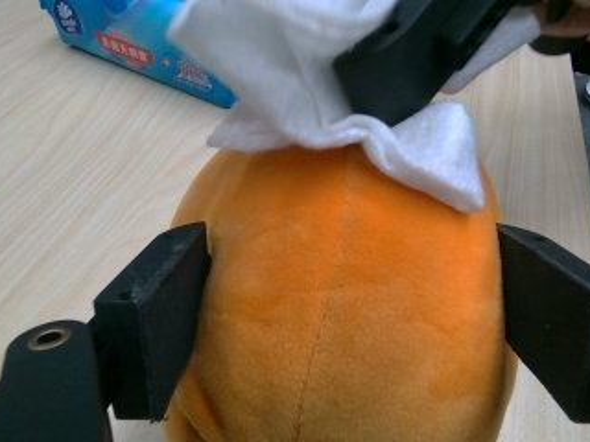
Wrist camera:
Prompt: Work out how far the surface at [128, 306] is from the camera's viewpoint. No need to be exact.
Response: 6 cm.

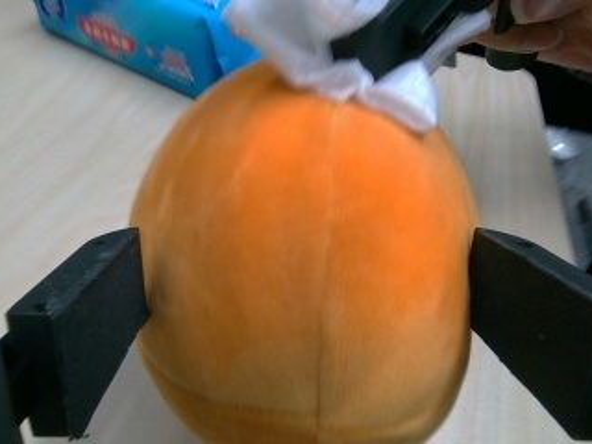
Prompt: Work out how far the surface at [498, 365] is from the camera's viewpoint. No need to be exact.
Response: 18 cm.

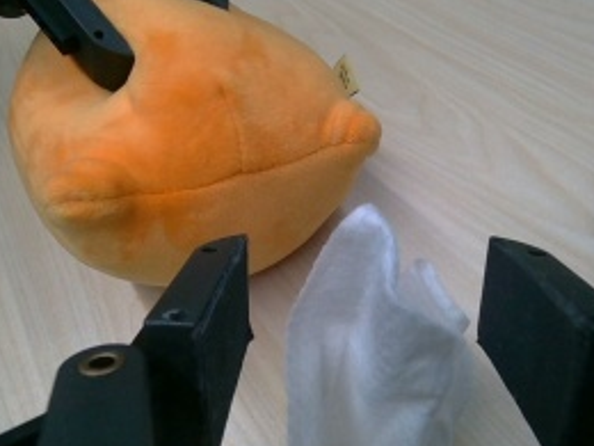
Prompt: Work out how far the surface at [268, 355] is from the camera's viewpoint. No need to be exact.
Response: 19 cm.

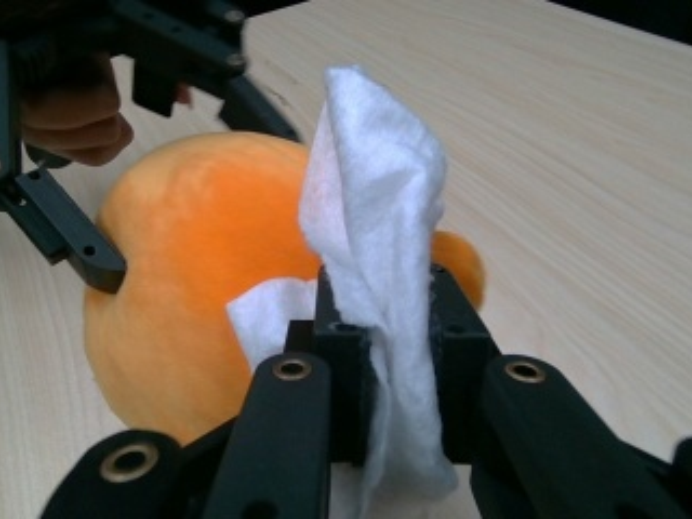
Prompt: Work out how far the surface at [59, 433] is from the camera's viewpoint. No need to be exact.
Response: 20 cm.

